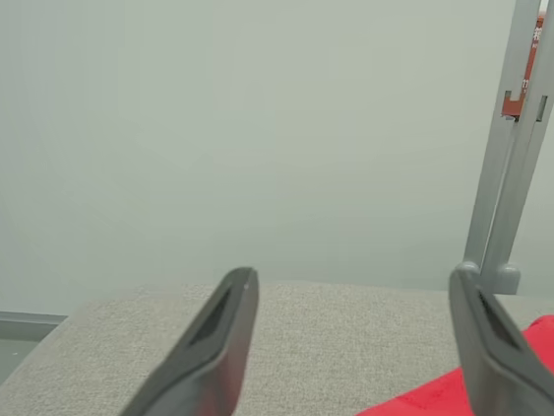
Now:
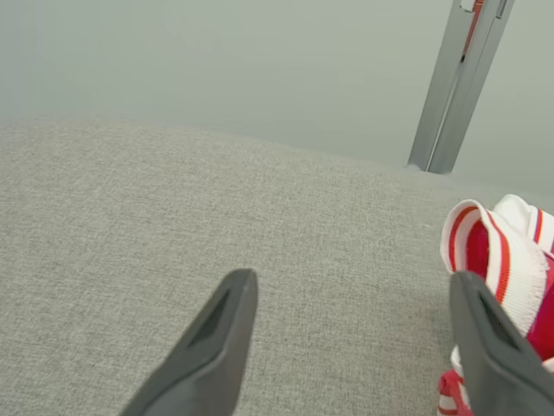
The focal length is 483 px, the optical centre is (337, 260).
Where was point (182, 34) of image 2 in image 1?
[238, 173]
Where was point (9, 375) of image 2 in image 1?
out of view
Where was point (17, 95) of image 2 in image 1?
[87, 240]
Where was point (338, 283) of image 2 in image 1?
out of view
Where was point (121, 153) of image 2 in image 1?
hidden
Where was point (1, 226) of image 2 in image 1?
out of view
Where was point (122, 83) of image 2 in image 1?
[184, 220]
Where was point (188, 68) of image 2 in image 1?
[245, 201]
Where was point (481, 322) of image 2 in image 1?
on the gripper
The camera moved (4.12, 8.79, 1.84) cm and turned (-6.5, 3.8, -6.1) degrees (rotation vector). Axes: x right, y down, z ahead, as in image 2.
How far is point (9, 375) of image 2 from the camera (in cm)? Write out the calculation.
In image 1: out of view, so can't triangulate
Estimated depth ≈ 19.6 cm
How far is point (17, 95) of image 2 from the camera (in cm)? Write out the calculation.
In image 1: (87, 240)
Lens distortion: too large to triangulate
Estimated depth ≈ 71.8 cm
